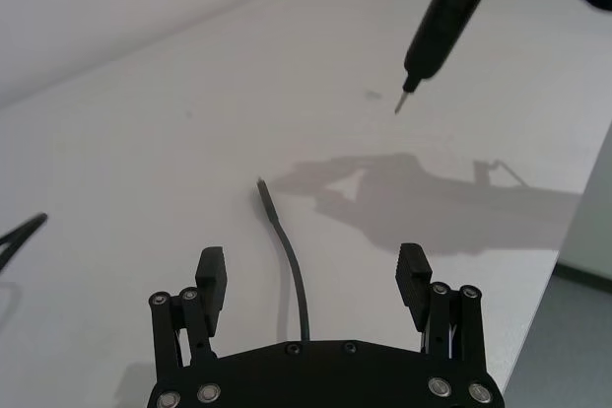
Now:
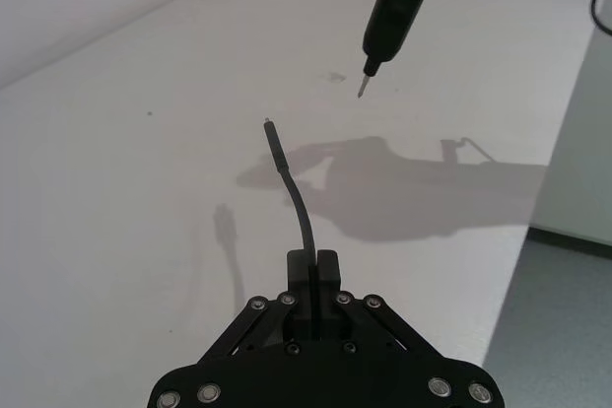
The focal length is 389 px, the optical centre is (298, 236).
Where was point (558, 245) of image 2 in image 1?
[586, 283]
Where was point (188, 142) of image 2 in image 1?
[227, 146]
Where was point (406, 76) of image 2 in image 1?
[443, 98]
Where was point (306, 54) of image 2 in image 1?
[345, 71]
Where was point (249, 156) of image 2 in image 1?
[285, 163]
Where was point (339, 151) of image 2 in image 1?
[372, 165]
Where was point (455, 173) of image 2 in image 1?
[487, 195]
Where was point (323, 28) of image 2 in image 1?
[364, 47]
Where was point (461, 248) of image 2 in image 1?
[489, 268]
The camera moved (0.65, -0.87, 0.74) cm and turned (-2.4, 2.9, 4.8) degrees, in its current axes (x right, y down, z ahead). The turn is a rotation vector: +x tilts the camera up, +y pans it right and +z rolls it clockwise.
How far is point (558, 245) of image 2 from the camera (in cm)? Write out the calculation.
Match in image 1: (586, 283)
Lens distortion: small
Corrected for the turn = (586, 283) rotated by (2.4, -2.9, -4.8) degrees = (558, 243)
Disparity in y = 243 - 245 = -2 px, too small to triangulate
Depth by eye ~ 118.9 cm
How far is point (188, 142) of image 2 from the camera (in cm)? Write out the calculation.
Match in image 1: (227, 146)
Lens distortion: small
Corrected for the turn = (227, 146) rotated by (2.4, -2.9, -4.8) degrees = (197, 135)
Disparity in x = 197 - 188 = 9 px, too small to triangulate
Depth by eye ~ 34.9 cm
